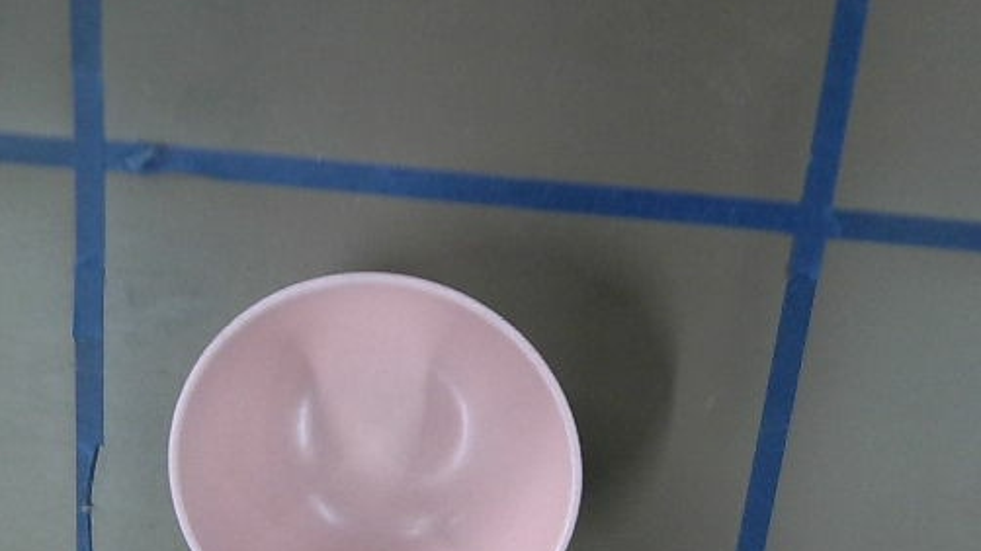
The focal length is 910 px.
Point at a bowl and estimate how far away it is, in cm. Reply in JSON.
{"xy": [378, 467], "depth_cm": 31.6}
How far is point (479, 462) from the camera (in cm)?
30.8
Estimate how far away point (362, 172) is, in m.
0.292
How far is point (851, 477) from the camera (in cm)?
31.1
